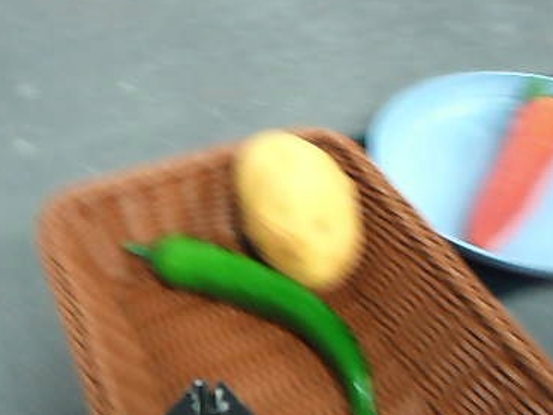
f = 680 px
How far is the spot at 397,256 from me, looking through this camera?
~37.8 centimetres
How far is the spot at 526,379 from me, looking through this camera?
~31.6 centimetres
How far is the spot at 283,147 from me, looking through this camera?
~38.4 centimetres
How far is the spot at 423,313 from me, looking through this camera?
~36.2 centimetres
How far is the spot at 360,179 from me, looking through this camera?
~40.2 centimetres
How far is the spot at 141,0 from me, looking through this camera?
~66.8 centimetres
